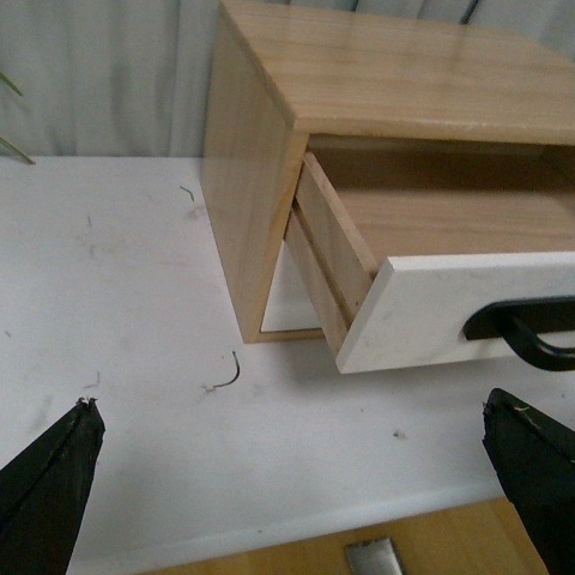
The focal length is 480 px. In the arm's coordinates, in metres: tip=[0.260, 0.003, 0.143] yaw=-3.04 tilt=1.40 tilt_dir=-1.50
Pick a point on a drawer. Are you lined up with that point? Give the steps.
Drawer: pixel (476, 306)
Spot straight below the gripper: below the picture
Gap right in the picture ≈ 0.120 m
Gap up in the picture ≈ 0.112 m
Picture right, in the arm's axes = (cos(yaw), sin(yaw)) = (cos(-3.04), sin(-3.04)) = (-0.995, -0.101)
Picture up, in the arm's axes = (-sin(yaw), cos(yaw)) = (0.101, -0.995)
Move = gap right × picture right + gap up × picture up = 0.120 × (-0.995, -0.101) + 0.112 × (0.101, -0.995) = (-0.108, -0.124) m
Goal = tip + move = (0.260, 0.003) + (-0.108, -0.124) = (0.152, -0.121) m
Length of the move = √((-0.108)² + (-0.124)²) = 0.164 m
Lined up (within 0.02 m)? 0.164 ≥ 0.02, so no
